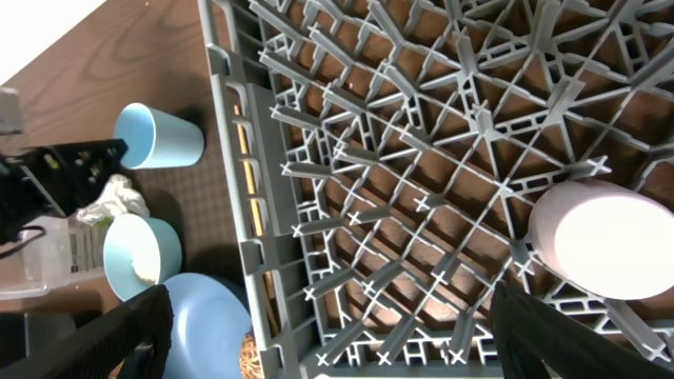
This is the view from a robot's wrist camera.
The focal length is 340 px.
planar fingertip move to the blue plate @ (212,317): left: 161 millimetres, then down: 268 millimetres
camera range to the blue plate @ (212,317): 445 millimetres
